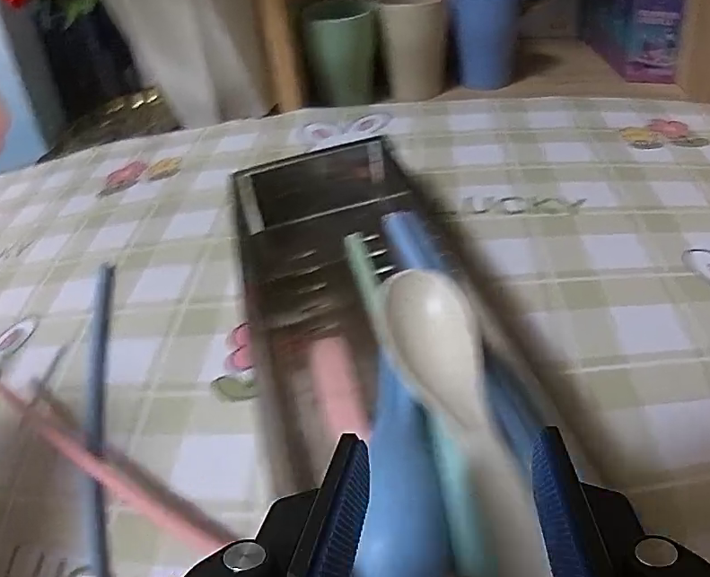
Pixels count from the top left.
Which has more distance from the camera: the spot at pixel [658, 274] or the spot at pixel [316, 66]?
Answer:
The spot at pixel [316, 66]
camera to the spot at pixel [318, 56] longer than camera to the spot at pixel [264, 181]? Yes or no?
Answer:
Yes
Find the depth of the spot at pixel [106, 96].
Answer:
0.721 m
